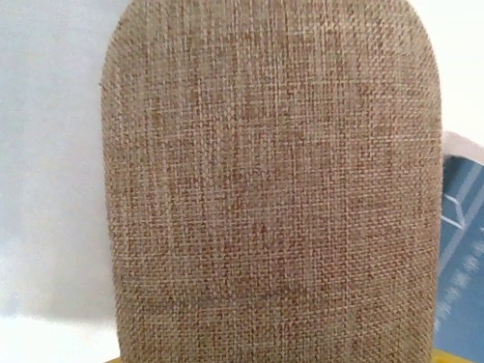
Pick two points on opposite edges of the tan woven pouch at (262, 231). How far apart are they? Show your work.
Actual span ≈ 5.5 cm
Endpoints: (110, 231), (439, 231)
Apparent span = 439 - 110 = 329 px
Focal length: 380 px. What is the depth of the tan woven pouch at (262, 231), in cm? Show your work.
Depth = focal length × actual span / apparent span = 380 × 5.5 / 329 = 6.4 cm
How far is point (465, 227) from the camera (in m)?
0.105
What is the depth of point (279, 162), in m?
0.058
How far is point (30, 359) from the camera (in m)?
0.106
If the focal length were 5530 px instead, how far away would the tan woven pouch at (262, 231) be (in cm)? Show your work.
Depth = focal length × actual span / apparent span = 5530 × 5.5 / 329 = 92.4 cm
